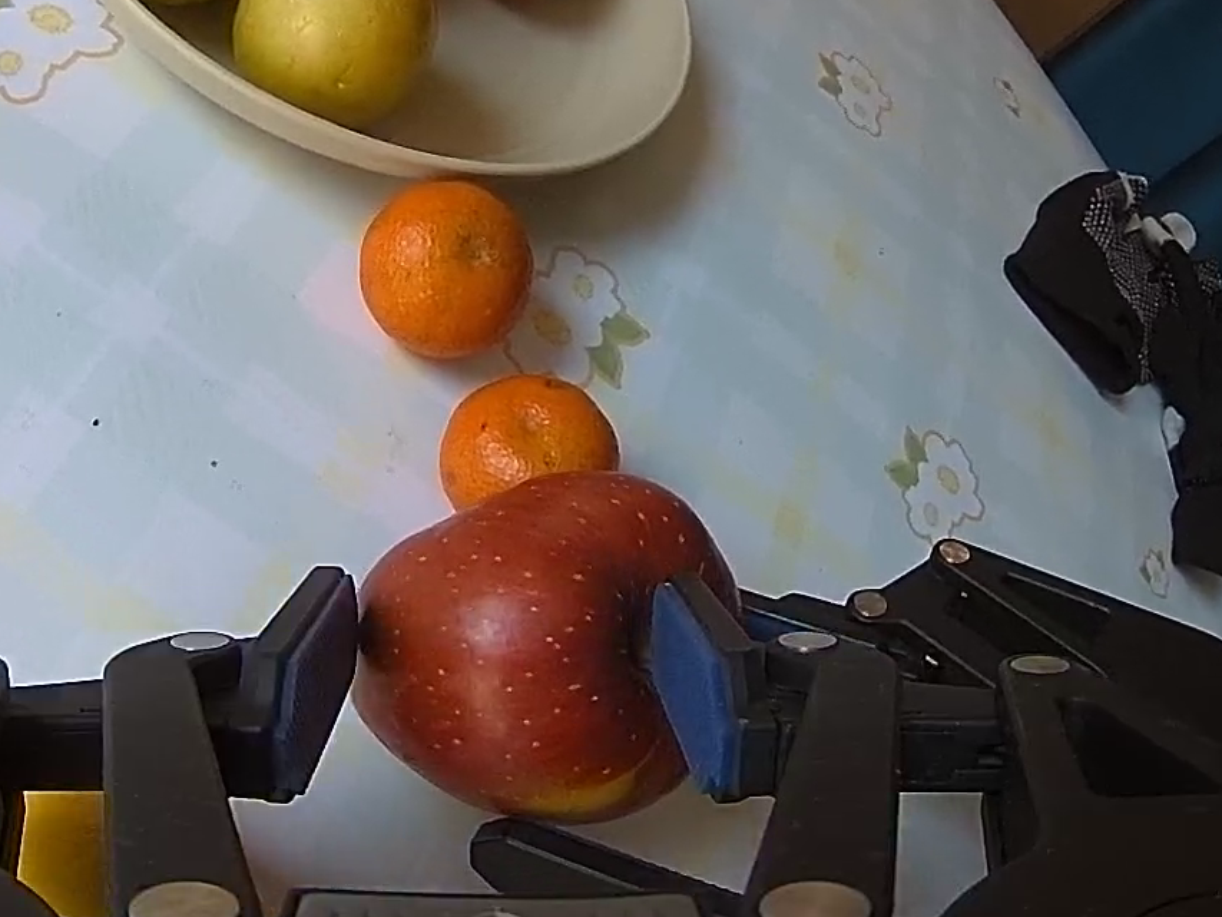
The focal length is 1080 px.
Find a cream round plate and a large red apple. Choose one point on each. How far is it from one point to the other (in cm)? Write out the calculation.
Cream round plate: at (556, 79), depth ≈ 29.9 cm
Large red apple: at (500, 681), depth ≈ 14.0 cm
Gap across the image ≈ 12.1 cm
Depth gap = 29.9 - 14.0 = 15.9 cm
Distance = sqrt(gap across the image^2 + depth gap^2) = sqrt(12.1^2 + 15.9^2) = 20.0 cm
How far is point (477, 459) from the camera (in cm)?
20.7
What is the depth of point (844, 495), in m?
0.286
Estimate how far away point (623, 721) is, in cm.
14.3
